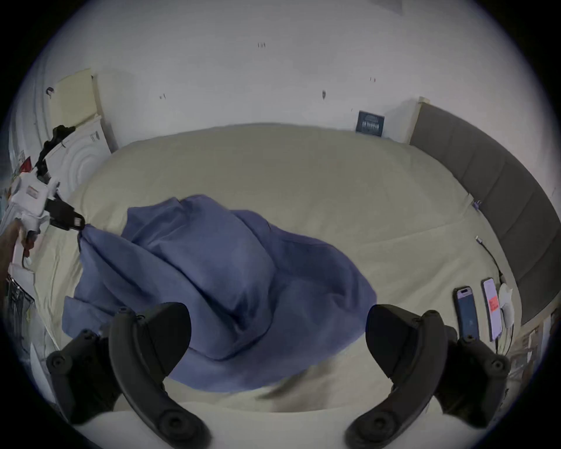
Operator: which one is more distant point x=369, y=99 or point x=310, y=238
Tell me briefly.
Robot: Point x=369, y=99 is more distant.
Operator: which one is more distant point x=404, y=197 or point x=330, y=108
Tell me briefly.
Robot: Point x=330, y=108 is more distant.
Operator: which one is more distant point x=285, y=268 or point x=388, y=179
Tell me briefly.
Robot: Point x=388, y=179 is more distant.
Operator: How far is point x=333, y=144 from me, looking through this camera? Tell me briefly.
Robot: Point x=333, y=144 sits about 57.2 cm away.
